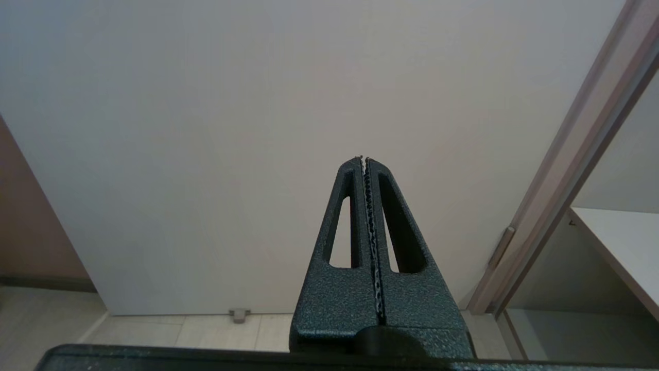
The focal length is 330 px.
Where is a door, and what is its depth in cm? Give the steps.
Position in the image: (206, 129)
Endpoints: (24, 157), (542, 157)
Apparent size = 542 − 24 = 518 px
Physical size ≈ 91.6 cm
Distance = focal length × physical size / apparent size = 330 × 91.6 / 518 = 58.4 cm
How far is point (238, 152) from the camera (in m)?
0.574
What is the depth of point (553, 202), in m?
0.633
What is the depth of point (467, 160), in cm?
59.2
